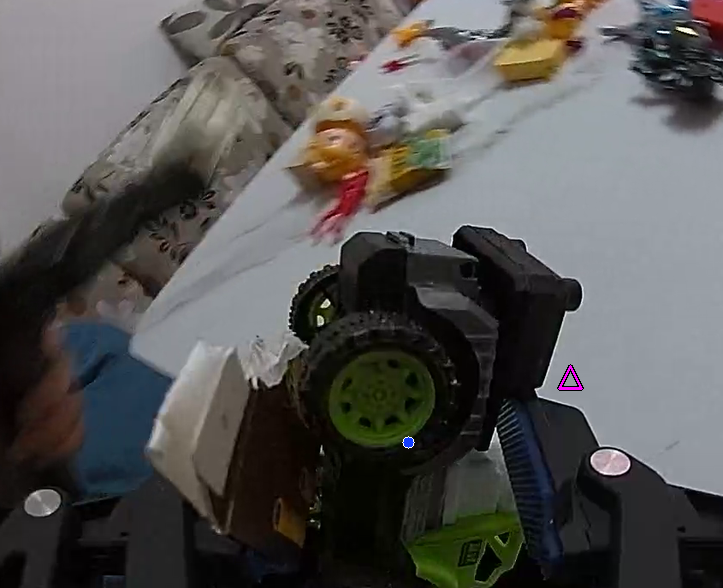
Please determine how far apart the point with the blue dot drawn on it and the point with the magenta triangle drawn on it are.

around 0.17 m

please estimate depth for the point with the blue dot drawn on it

around 0.09 m

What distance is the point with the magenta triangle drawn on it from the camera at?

around 0.23 m

